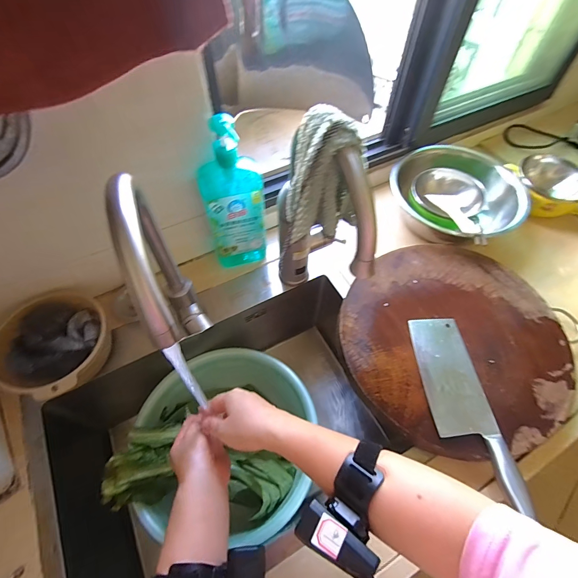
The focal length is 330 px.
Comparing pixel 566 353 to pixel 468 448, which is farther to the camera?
pixel 566 353

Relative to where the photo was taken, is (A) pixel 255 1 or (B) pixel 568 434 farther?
(A) pixel 255 1

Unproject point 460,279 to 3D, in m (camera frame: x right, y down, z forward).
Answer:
(0.312, -0.017, 0.603)

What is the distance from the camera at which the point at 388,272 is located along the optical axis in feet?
2.014

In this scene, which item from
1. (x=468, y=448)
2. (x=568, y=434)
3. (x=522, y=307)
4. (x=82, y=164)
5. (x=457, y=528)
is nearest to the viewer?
(x=457, y=528)

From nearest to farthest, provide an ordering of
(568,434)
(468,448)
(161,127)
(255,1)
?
(468,448) < (568,434) < (255,1) < (161,127)

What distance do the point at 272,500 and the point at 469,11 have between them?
875 mm

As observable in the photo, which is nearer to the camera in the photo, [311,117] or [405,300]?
[311,117]

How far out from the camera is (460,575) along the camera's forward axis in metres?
0.246

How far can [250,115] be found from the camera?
840mm

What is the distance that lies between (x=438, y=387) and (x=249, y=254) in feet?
1.333

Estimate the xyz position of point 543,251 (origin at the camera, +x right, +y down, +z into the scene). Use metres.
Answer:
(0.545, -0.080, 0.711)

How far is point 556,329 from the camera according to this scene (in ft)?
1.813

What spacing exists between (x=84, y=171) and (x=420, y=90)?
2.567 ft

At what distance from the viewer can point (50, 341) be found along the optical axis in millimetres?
500

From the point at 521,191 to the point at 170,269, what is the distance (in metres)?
0.688

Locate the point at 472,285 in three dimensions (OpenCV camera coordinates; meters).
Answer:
(0.331, -0.007, 0.599)

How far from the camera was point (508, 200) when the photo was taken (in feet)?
2.210

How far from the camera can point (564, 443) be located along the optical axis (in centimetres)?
49.0

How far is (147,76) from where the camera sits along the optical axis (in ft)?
2.613

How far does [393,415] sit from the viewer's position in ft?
1.574

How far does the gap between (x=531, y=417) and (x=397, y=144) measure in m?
0.608

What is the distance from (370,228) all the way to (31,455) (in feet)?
1.854
